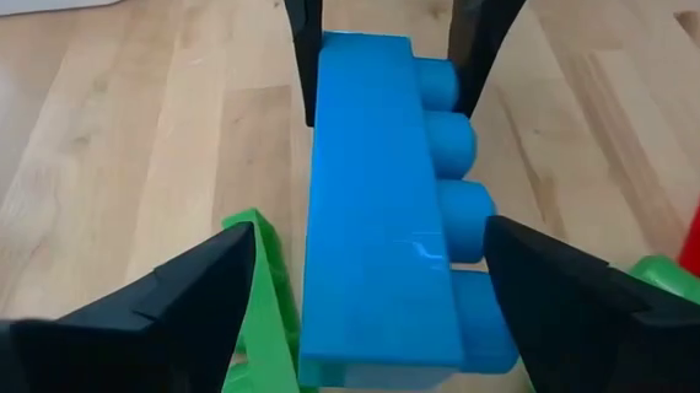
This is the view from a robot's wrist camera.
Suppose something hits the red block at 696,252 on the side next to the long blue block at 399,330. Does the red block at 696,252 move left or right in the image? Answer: Right.
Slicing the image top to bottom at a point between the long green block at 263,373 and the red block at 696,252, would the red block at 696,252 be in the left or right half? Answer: Right.
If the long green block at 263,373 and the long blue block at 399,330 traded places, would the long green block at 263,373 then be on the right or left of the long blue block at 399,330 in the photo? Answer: Right.
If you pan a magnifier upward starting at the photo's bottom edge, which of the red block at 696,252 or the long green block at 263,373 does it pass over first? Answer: The long green block.
